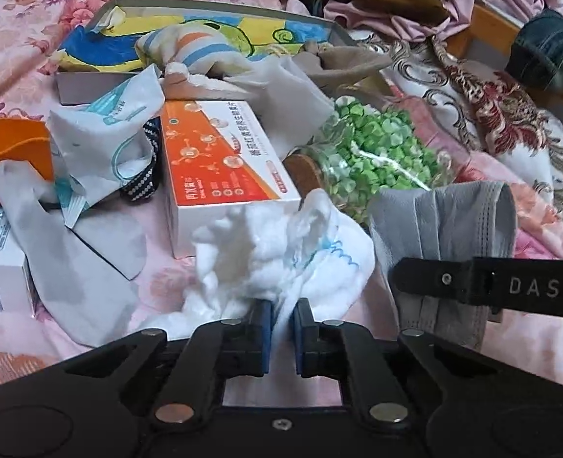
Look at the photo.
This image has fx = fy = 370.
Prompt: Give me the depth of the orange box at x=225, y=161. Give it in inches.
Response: ~9.1 inches

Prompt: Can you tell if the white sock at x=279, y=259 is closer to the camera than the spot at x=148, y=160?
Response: yes

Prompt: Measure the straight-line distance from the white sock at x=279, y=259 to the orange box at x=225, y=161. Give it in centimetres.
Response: ~11.2 centimetres

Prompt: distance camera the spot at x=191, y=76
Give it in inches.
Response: ~10.4 inches

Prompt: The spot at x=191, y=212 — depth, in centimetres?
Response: ~20.0 centimetres

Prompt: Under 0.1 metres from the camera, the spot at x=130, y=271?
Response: no

